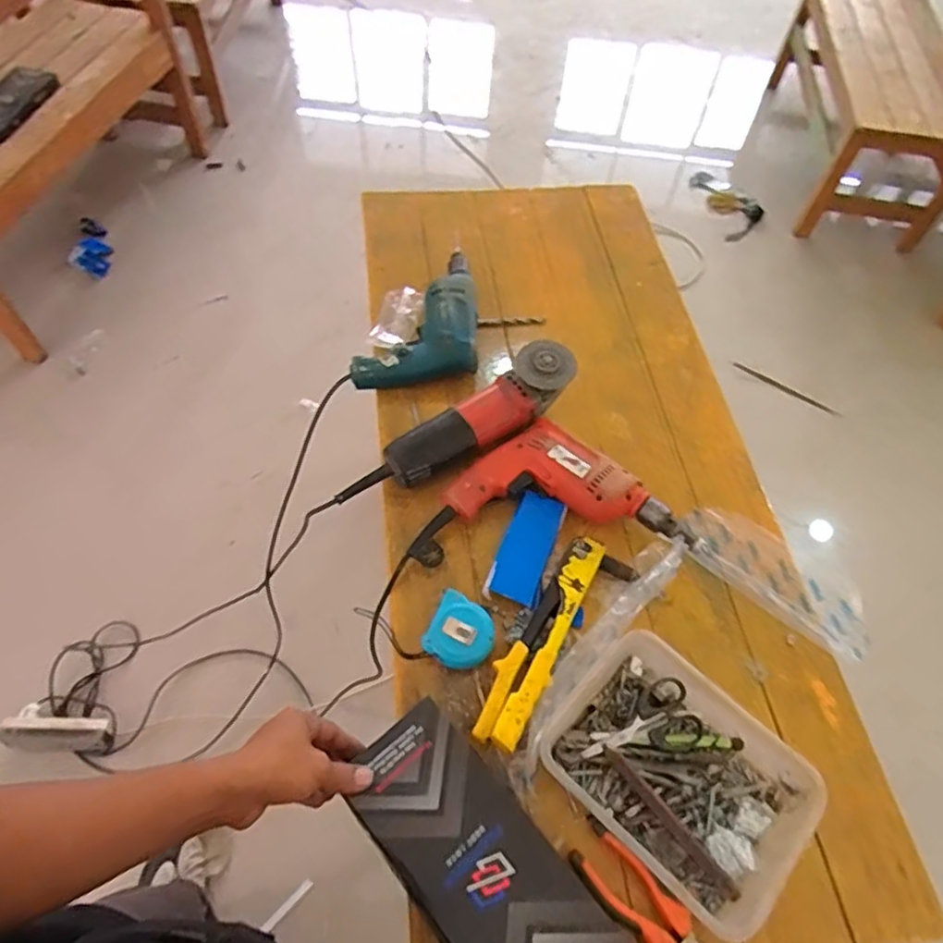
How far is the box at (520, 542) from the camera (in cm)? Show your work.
Edge pixels: (544, 496), (507, 600)
True size ≈ 12.5 cm
Size in pixels = √((544 - 507)² + (600 - 496)²) = 110 px
Focal length ≈ 660 px
Depth = focal length · true size / size in pixels = 660 · 12.5 / 110 = 75.0 cm
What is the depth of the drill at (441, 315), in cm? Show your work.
Edge pixels: (469, 268), (355, 388)
True size ≈ 22.7 cm
Size in pixels = √((469 - 355)² + (388 - 268)²) = 166 px
Depth = focal length · true size / size in pixels = 660 · 22.7 / 166 = 90.3 cm
